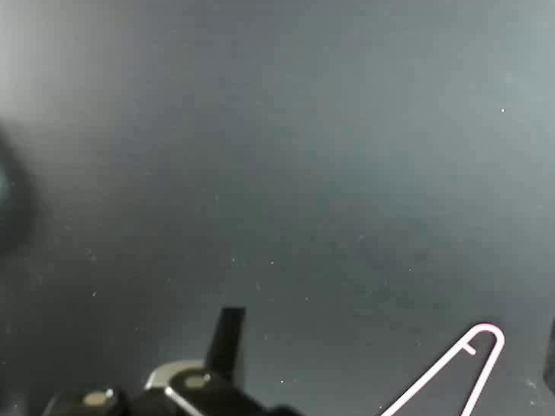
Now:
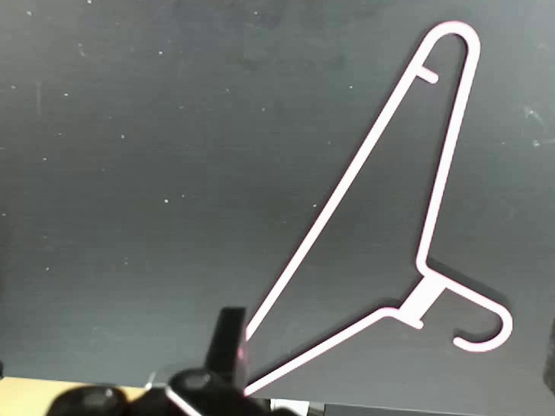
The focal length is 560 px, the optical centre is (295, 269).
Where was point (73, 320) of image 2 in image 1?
out of view
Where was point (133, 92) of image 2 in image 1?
[282, 315]
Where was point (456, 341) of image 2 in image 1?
out of view
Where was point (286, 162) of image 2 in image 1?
[368, 376]
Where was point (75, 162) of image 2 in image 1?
hidden
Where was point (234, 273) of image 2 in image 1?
out of view
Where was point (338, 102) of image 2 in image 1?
[410, 350]
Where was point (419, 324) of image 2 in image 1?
out of view
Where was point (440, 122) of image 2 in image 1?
[473, 375]
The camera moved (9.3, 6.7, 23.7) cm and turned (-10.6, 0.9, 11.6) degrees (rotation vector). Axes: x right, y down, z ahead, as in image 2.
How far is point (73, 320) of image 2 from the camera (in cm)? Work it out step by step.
In image 1: out of view, so can't triangulate
Depth by eye: about 53.2 cm
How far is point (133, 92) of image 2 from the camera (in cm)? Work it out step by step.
In image 1: (282, 315)
Lens distortion: small
Corrected for the turn = (282, 315) rotated by (10.6, -0.9, -11.6) degrees = (272, 214)
Disparity in x = 272 - 133 = 139 px
Pixels from centre = 272 - 295 = -23 px
Depth = (focal length * move right - pixels from centre * move ahead) / disparity = (560 * 9.3 - (-23) * 23.7) / 139 = (5208 - (-545.1)) / 139 = 5753.1 / 139 = 41.4 cm
